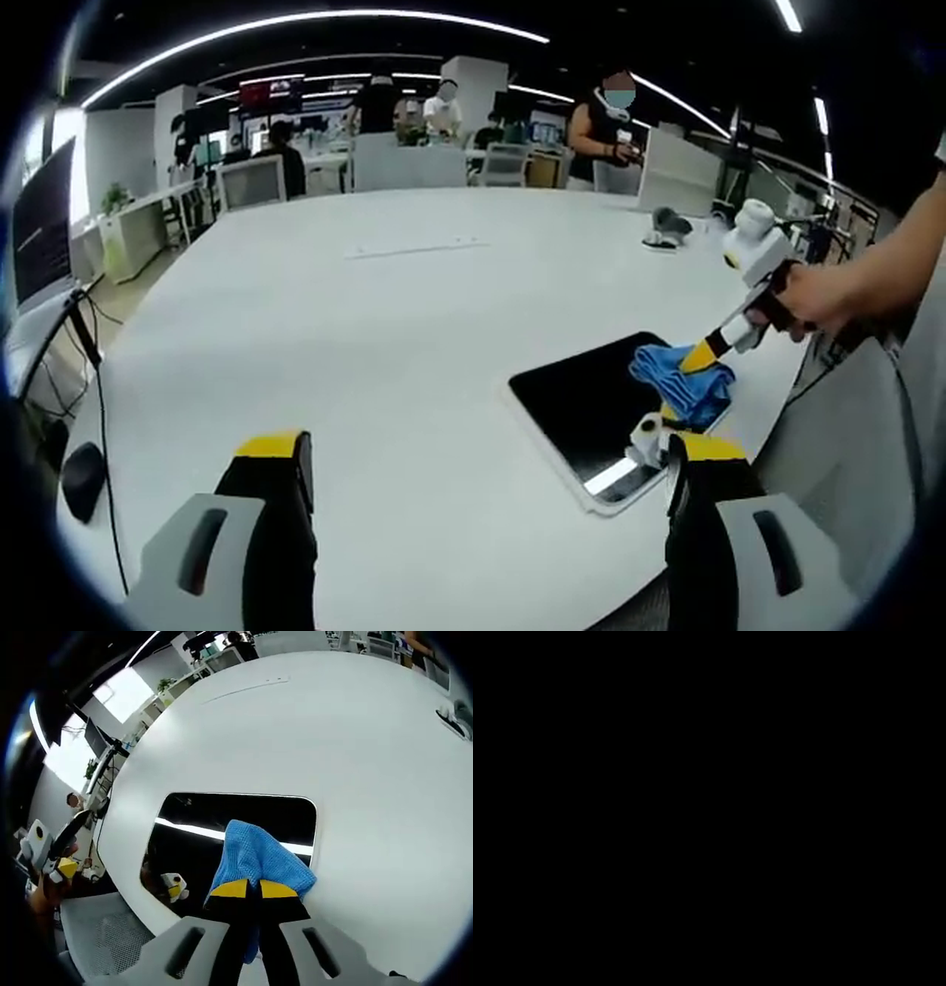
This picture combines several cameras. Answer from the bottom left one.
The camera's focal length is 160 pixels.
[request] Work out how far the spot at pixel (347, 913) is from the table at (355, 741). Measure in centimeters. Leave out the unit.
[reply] 19.1
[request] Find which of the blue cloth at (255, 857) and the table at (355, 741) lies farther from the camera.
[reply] table
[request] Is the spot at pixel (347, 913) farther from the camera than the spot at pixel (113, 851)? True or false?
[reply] False
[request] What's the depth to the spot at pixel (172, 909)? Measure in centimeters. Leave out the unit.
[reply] 14.8
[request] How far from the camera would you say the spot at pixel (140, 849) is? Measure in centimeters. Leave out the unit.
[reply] 22.5
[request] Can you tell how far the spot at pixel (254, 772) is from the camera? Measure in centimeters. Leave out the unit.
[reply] 18.7
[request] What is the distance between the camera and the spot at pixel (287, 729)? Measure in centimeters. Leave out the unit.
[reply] 19.9
